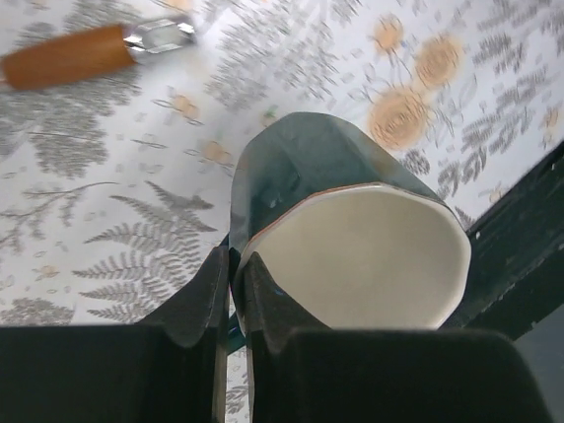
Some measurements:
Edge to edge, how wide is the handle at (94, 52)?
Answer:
0.023 m
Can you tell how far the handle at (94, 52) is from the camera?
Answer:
0.210 m
